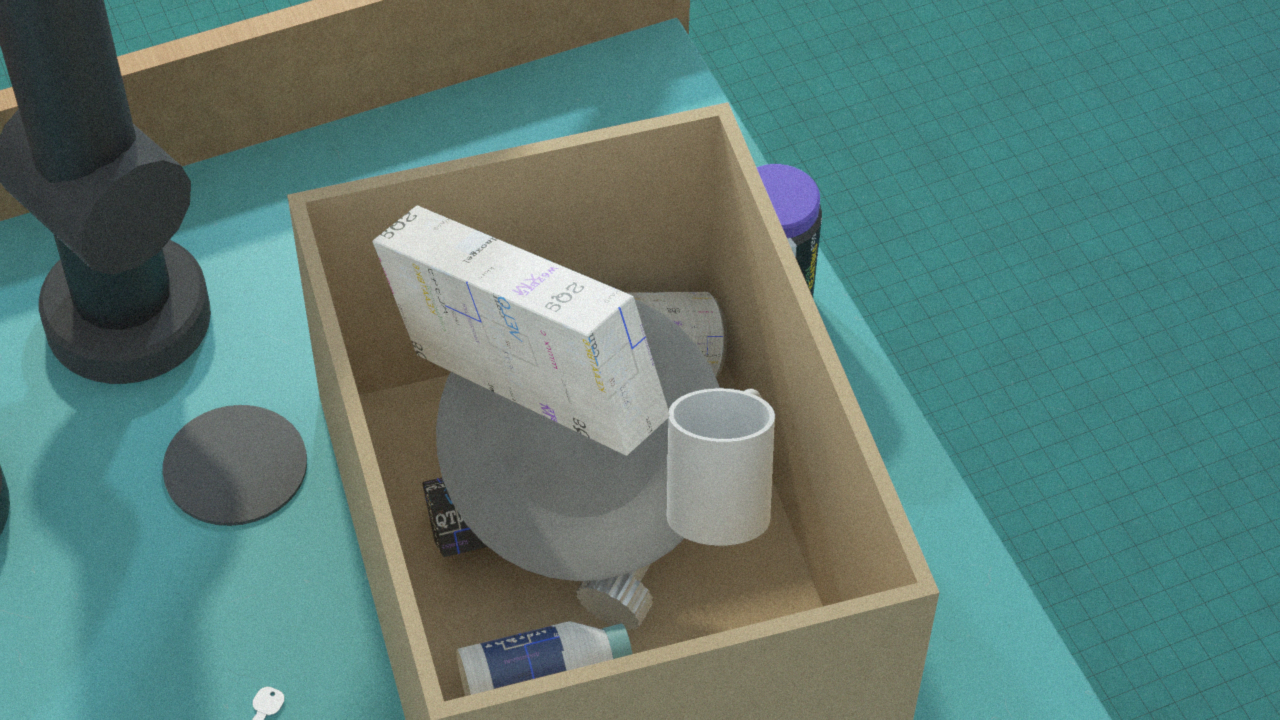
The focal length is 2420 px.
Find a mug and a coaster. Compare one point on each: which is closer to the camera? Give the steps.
Mug: pixel (720, 466), depth ~ 150.1 cm
Coaster: pixel (234, 465), depth ~ 170.4 cm
Depths: 150.1 < 170.4
Closer: mug
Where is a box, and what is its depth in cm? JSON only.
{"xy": [524, 328], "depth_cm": 144.9}
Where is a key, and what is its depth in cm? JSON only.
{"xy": [267, 703], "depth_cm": 159.1}
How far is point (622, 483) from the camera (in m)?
1.60
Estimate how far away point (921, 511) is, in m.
1.69
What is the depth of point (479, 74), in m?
1.94
